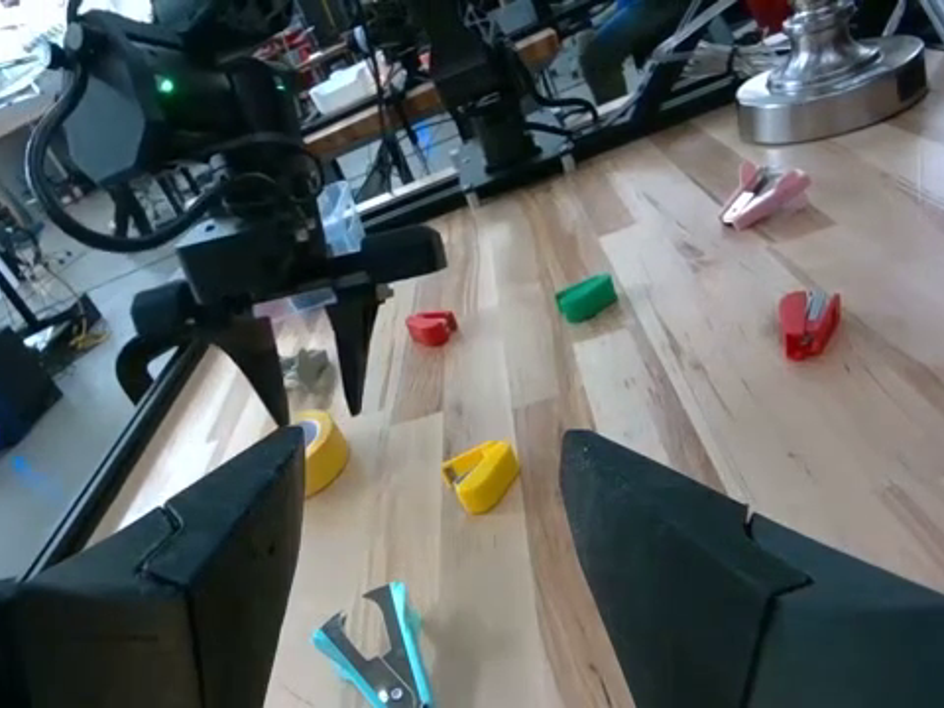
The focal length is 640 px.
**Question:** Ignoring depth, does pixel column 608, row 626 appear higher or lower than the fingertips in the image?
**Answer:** Lower

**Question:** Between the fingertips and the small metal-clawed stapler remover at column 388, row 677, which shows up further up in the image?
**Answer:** The fingertips

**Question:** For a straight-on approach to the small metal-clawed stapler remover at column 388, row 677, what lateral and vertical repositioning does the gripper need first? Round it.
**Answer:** Left: 1cm, then down: 15cm

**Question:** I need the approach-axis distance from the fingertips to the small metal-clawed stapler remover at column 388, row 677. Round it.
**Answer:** 10cm

